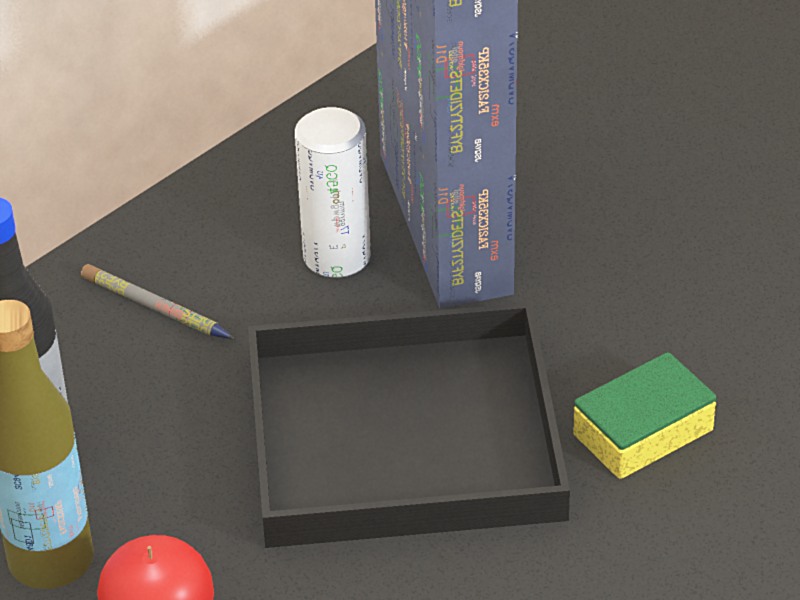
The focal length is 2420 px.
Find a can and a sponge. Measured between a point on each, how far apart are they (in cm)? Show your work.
Can: at (333, 192), depth ~ 182.6 cm
Sponge: at (644, 415), depth ~ 172.5 cm
Offset across the image ~ 27.7 cm
Depth offset = 182.6 - 172.5 = 10.1 cm
Total distance = sqrt(offset across the image**2 + depth offset**2) = sqrt(27.7**2 + 10.1**2) = 29.5 cm
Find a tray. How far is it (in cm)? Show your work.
Position in the image: (405, 425)
Edge pixels: (256, 437), (553, 411)
Size in the image = sqrt((553 - 256)**2 + (437 - 411)**2) = 298 px
Actual size ~ 21.3 cm
Distance = focal length * actual size / size in the image = 2420 * 21.3 / 298 = 173.0 cm
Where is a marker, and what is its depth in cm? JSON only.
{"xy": [154, 302], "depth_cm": 186.1}
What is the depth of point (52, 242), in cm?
225.9
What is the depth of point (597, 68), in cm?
207.7
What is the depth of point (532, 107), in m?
2.04
